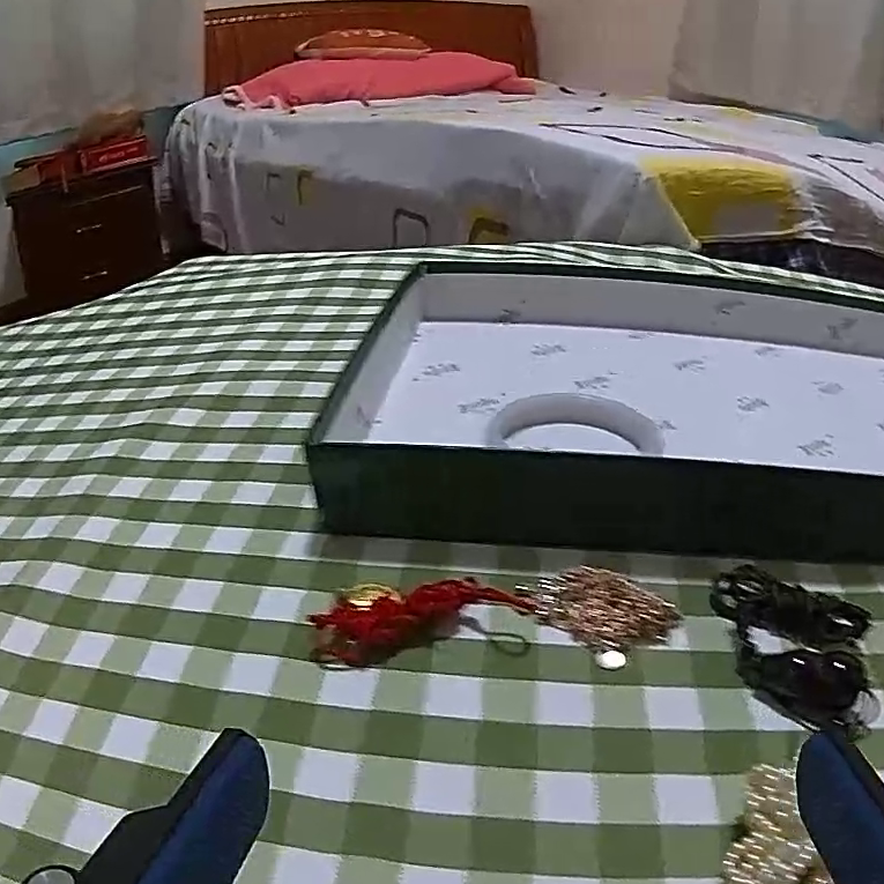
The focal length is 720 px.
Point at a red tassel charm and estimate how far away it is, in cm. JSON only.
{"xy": [370, 622], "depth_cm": 18.9}
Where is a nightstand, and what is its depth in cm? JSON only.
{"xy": [87, 236], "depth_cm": 160.6}
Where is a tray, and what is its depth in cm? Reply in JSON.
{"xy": [511, 403], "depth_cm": 28.7}
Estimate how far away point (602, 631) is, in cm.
19.9
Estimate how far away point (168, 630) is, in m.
0.20
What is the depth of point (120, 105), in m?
1.64
